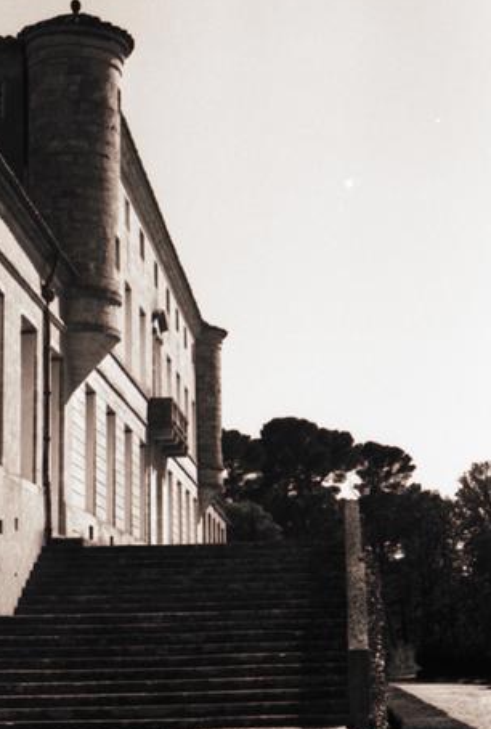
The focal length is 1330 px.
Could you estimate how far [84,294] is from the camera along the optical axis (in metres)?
26.5

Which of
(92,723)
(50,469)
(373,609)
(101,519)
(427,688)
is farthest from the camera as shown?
(427,688)

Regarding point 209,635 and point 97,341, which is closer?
point 209,635

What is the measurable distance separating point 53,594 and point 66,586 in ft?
1.07

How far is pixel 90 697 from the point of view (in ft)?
55.3

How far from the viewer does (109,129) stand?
2681 cm

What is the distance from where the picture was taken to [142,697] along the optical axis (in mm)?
16899

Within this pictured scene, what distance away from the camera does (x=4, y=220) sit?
21.5 metres

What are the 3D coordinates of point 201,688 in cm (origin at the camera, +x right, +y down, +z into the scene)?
(-57, 416, 1714)

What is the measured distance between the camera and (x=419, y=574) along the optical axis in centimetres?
7435

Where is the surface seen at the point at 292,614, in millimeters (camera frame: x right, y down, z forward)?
(697, 3673, 19596)

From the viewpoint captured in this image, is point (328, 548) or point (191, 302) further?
point (191, 302)

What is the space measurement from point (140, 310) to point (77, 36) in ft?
38.2

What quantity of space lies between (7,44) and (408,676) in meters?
41.8

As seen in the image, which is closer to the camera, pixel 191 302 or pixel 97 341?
pixel 97 341

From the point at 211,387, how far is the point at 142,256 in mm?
17208

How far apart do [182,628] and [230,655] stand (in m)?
1.28

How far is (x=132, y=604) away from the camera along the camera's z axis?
2029 cm

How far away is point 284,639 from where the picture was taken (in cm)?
1866

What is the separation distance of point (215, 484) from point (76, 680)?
3620 cm

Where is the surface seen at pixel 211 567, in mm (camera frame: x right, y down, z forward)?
(-564, 3317, 21744)

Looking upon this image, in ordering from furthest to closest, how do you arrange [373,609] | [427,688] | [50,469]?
1. [427,688]
2. [50,469]
3. [373,609]

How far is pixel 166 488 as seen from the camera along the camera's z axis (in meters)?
41.4
